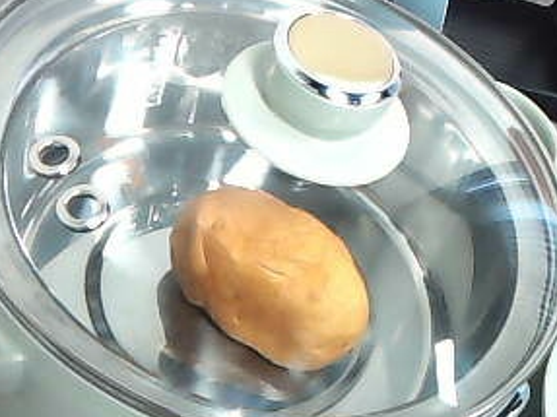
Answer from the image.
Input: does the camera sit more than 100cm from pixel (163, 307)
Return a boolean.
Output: false
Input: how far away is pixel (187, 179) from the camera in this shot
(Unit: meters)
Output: 0.448
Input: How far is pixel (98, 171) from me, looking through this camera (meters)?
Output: 0.411
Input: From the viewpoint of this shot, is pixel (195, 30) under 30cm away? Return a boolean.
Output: false
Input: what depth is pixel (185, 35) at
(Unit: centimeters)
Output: 40.6
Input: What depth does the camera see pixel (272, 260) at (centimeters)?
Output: 35.9
